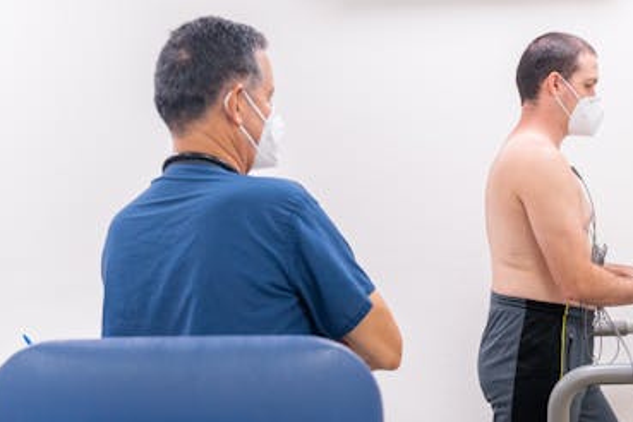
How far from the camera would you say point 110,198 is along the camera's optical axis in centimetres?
303

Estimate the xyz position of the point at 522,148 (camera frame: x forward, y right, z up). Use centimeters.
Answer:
(233, 51, 15)

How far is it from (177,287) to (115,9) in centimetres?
189

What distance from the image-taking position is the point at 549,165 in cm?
228

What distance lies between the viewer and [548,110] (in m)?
2.48

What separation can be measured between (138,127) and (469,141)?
1.04 meters

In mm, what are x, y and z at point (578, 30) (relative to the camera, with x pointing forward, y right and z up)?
(2892, 802, 550)

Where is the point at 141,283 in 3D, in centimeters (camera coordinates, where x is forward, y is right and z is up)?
(139, -26, -11)

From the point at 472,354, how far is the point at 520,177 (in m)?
0.80

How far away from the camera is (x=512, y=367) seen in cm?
229

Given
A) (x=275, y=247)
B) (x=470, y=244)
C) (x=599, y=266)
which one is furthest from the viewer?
(x=470, y=244)

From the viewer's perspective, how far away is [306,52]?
2976 millimetres

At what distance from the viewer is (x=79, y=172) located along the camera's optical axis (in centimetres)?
304

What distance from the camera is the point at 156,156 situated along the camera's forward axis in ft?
9.95

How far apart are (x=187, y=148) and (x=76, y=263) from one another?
65.5 inches

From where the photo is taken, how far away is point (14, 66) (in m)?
3.07

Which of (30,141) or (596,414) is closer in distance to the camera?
(596,414)

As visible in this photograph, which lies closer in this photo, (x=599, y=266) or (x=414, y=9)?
(x=599, y=266)

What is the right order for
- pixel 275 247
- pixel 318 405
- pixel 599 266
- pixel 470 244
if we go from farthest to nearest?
pixel 470 244 > pixel 599 266 > pixel 275 247 > pixel 318 405

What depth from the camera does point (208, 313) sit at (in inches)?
52.6

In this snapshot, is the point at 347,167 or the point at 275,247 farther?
the point at 347,167

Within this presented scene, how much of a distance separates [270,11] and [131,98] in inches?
20.4

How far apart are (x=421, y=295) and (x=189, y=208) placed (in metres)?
1.65
